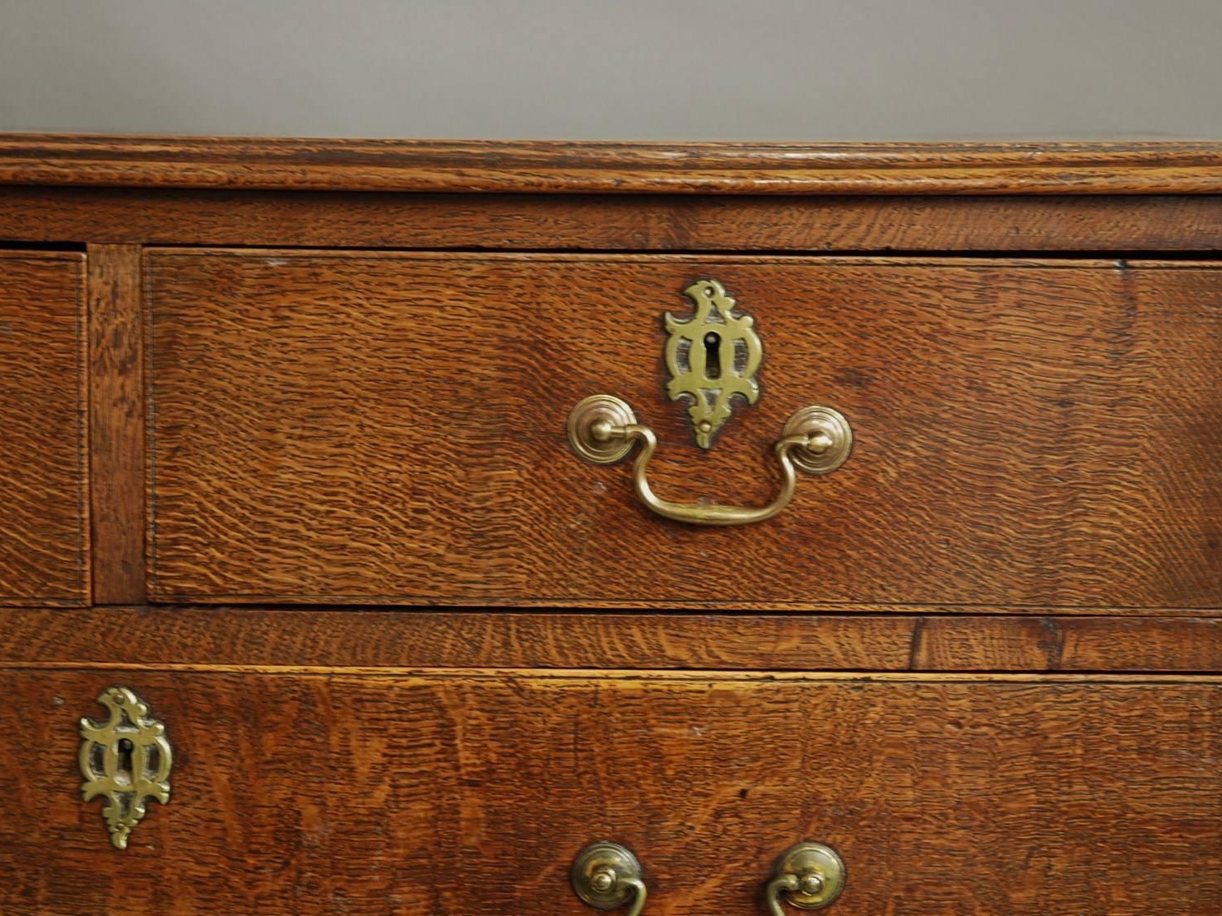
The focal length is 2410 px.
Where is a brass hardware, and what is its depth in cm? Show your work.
Location: (791, 450)
Edge pixels: (570, 444), (841, 462)
Span in the image = √((841 − 570)² + (462 − 444)²) = 272 px
True span ≈ 11.2 cm
Distance = focal length × true span / span in the image = 2410 × 11.2 / 272 = 99.2 cm
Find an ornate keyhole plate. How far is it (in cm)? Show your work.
Location: (711, 357)
Edge pixels: (711, 278), (711, 445)
Span in the image = 445 − 278 = 167 px
True span ≈ 6.9 cm
Distance = focal length × true span / span in the image = 2410 × 6.9 / 167 = 99.6 cm
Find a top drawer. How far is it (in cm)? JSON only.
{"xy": [903, 346], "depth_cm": 99.4}
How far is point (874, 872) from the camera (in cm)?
101.9
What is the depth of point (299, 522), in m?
1.008
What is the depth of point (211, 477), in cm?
100.6
